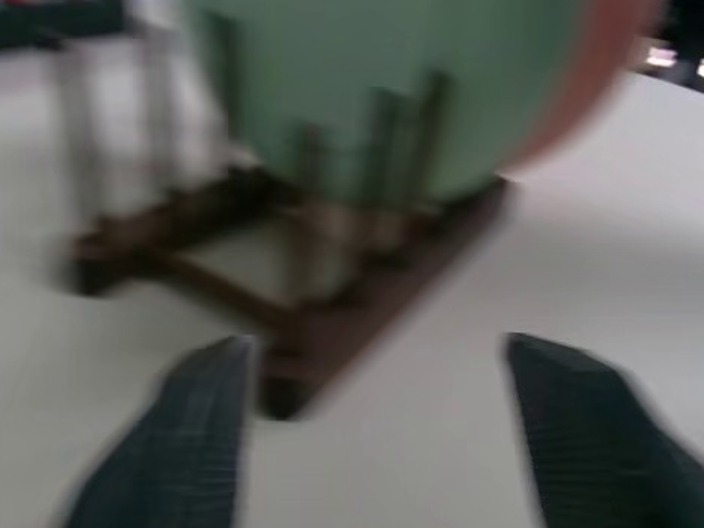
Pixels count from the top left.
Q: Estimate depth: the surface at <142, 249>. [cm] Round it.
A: ~24 centimetres.
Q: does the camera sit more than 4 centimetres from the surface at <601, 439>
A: Yes.
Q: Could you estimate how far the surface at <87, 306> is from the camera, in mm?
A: ~229 millimetres.
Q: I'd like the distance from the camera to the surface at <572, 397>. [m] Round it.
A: ~0.08 metres.
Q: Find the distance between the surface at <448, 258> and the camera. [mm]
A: ~275 millimetres.
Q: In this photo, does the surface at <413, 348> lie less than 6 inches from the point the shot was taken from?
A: No.
